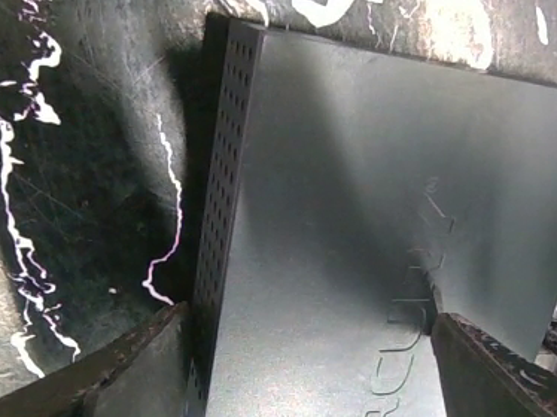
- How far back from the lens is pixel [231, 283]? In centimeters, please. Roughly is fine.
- Roughly 12 centimeters.
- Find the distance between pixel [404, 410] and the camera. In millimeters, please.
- It's about 154 millimeters away.
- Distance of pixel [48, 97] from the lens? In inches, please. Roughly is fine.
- Close to 5 inches.
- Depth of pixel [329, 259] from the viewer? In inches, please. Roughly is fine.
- Depth: 5 inches.
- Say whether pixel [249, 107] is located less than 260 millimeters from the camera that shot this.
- Yes.
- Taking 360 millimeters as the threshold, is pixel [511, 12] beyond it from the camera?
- No.
